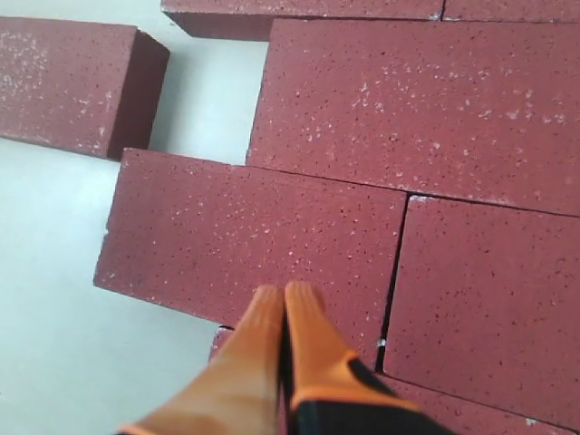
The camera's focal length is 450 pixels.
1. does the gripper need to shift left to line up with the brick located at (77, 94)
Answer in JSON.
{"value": true}
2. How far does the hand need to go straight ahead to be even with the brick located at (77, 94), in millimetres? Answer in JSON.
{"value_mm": 325}
